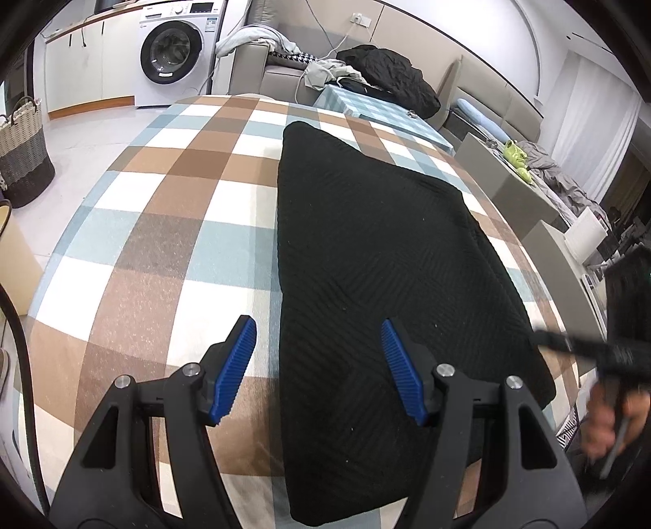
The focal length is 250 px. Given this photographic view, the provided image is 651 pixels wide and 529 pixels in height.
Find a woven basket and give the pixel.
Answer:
[25,155]

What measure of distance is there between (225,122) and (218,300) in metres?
0.351

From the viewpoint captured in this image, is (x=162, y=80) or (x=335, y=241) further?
(x=162, y=80)

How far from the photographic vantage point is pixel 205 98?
455 mm

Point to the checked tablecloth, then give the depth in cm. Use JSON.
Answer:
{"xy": [163, 228], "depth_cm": 20.4}

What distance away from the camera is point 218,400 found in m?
0.065

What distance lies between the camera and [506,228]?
0.442m

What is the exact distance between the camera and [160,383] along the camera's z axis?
0.067 meters

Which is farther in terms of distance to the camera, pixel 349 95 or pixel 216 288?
pixel 349 95

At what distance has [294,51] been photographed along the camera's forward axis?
1.375 meters

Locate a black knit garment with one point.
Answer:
(374, 261)

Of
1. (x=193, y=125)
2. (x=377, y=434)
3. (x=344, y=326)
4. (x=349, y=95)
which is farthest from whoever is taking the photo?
(x=349, y=95)

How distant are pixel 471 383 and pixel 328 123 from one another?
0.555 meters

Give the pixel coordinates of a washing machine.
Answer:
[175,49]

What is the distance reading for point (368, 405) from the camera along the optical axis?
0.438ft

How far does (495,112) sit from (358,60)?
218.7cm

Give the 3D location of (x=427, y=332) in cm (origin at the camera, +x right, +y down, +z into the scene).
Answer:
(9.2, 6.5, 18.9)

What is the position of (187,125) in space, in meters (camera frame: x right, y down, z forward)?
(-0.223, -0.221, 0.345)

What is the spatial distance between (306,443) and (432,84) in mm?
3247

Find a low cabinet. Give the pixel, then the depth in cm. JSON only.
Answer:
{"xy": [525, 195], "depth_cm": 74.0}

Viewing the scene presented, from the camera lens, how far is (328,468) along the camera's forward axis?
104 mm

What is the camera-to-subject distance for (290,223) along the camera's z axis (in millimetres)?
221
